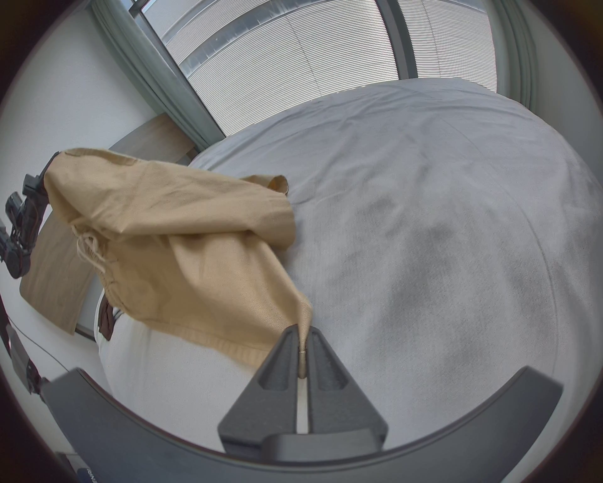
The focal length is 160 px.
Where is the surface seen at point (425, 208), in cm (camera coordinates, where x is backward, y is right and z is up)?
(-12.9, 11.7, 3.1)

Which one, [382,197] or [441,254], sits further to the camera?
[382,197]

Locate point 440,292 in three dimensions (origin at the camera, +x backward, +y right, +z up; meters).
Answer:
(-0.090, 0.099, -0.036)

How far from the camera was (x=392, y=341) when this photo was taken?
88mm

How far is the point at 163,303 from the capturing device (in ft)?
0.524

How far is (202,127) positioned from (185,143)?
7.75 inches

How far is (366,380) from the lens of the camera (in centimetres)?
8.1

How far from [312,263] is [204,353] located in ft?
0.504

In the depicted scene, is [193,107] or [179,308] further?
[193,107]

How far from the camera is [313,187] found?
0.213m

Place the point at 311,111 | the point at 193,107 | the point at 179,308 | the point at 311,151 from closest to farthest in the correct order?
the point at 179,308 < the point at 311,151 < the point at 311,111 < the point at 193,107

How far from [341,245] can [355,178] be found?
0.100 metres

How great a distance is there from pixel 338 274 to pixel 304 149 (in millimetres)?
279

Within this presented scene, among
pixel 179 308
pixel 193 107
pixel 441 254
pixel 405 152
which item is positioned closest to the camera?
pixel 441 254

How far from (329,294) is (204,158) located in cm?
111.7

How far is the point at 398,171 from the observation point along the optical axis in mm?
170

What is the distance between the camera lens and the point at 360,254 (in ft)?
0.441

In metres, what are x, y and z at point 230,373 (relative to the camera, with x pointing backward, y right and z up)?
(-0.118, -0.065, -0.122)

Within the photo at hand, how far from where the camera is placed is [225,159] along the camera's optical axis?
0.533m

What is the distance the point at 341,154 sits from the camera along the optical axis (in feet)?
0.787

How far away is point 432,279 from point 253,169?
378 mm

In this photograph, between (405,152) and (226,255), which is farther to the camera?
(405,152)

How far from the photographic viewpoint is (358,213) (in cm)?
15.9
